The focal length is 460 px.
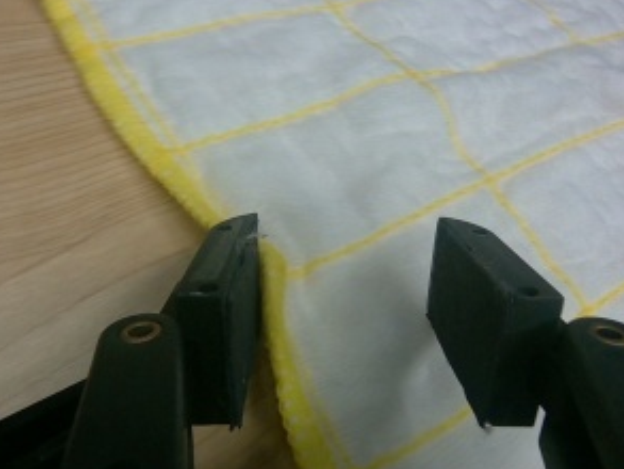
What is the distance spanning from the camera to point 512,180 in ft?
0.489

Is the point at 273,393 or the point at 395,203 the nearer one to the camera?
the point at 273,393

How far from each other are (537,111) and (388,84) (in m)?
0.057

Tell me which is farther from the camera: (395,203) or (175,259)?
(395,203)

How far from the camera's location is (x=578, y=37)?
20.4 cm

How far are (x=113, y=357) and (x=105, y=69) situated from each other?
4.22 inches

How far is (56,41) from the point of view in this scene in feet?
0.461

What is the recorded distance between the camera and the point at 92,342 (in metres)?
0.097

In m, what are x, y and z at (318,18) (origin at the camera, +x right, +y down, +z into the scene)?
(0.002, -0.081, 0.174)

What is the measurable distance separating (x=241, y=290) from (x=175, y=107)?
0.078m

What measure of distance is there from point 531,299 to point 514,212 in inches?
3.22

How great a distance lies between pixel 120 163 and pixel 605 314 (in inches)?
5.45

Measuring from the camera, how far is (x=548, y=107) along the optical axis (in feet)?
0.565

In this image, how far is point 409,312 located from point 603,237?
0.244 ft

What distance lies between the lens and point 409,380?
0.107 m

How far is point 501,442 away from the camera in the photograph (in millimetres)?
104

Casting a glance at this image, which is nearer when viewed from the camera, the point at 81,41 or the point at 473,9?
the point at 81,41

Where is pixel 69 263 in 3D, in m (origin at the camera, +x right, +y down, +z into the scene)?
(-0.056, 0.007, 0.105)

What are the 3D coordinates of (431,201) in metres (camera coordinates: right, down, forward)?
(0.035, -0.010, 0.137)

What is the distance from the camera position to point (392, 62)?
168mm

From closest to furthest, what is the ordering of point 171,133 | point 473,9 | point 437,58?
point 171,133
point 437,58
point 473,9

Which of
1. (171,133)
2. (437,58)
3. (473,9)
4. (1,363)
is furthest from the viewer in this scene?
(473,9)

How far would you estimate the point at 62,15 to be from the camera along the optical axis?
0.481 feet
